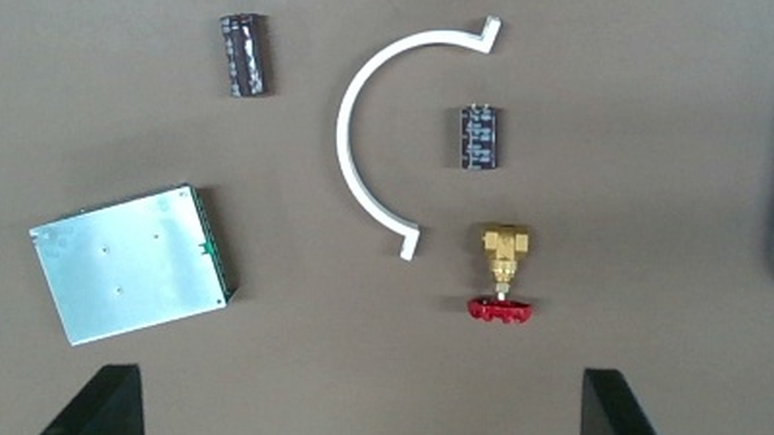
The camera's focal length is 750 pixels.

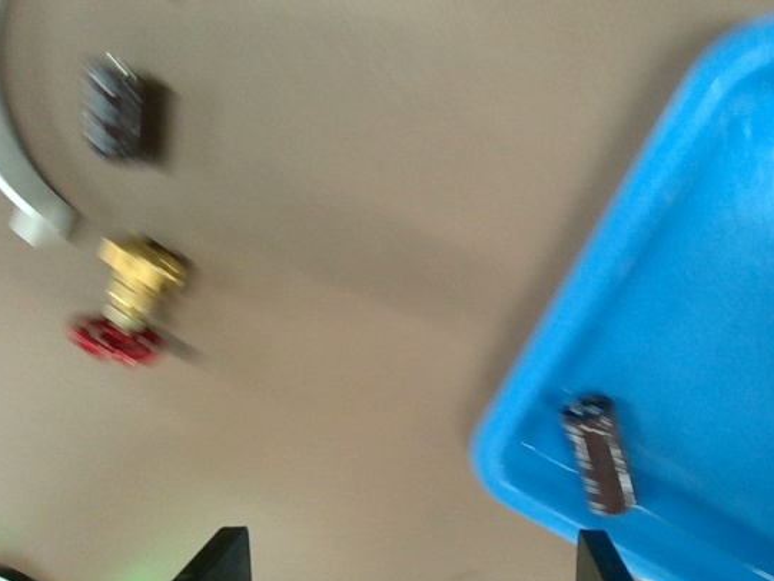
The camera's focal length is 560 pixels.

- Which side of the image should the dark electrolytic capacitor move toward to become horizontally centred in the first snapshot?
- right
